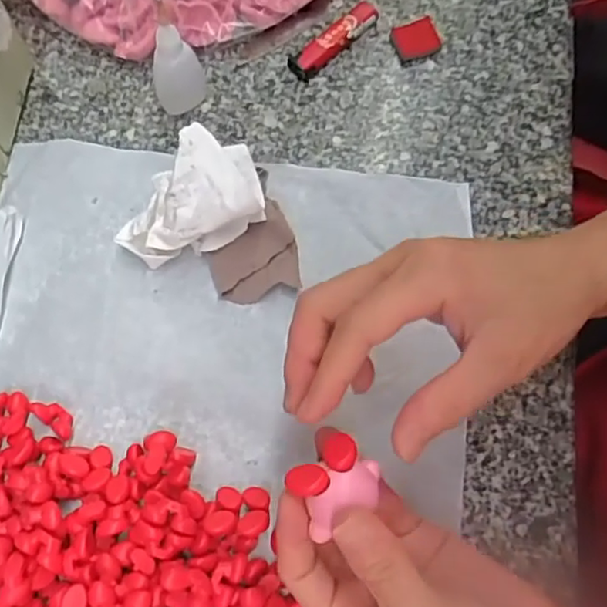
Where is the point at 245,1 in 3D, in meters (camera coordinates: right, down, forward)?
(-0.043, -0.216, 0.444)

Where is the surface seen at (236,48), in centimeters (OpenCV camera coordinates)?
(-5.1, -18.9, 45.6)

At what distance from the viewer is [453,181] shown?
418 mm

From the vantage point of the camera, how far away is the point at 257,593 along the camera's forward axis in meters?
0.302

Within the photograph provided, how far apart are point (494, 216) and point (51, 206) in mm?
297

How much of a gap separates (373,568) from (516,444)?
16.7cm

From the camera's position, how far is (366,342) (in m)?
0.237

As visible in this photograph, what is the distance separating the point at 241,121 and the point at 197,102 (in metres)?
0.035

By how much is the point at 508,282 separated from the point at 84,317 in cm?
26.3

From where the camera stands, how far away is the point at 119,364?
368mm

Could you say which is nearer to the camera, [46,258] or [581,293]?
[581,293]

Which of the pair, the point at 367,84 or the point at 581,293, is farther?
the point at 367,84

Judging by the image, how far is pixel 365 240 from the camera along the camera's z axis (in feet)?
1.325

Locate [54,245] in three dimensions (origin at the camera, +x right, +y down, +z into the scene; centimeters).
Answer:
(-17.0, -3.9, 40.0)

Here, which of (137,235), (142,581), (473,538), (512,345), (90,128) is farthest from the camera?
(90,128)

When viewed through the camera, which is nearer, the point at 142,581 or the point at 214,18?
the point at 142,581

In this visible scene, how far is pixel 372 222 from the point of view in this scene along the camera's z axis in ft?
1.339

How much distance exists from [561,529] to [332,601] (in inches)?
6.14

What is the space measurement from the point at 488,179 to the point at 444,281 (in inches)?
8.20

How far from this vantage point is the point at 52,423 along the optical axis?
351 millimetres

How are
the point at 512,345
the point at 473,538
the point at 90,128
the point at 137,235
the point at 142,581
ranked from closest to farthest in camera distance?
the point at 512,345 → the point at 142,581 → the point at 473,538 → the point at 137,235 → the point at 90,128

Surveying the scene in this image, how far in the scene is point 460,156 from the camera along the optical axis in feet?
1.393

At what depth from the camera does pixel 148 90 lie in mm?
449
